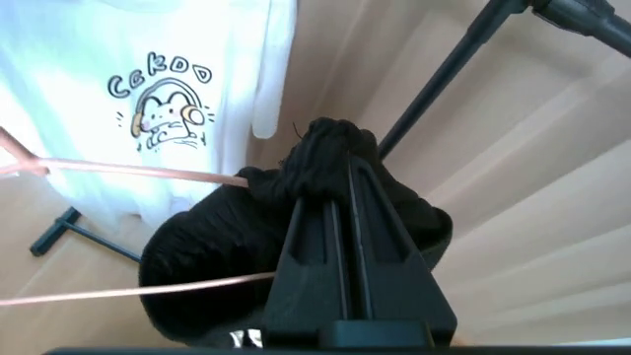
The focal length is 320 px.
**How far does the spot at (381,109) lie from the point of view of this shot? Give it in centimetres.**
Roughly 64.4 cm

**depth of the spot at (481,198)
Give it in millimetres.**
Roughly 728 mm

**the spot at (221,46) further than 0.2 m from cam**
Yes

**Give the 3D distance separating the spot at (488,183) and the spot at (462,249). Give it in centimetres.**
Roughly 29.6 cm

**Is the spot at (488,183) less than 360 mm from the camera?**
No

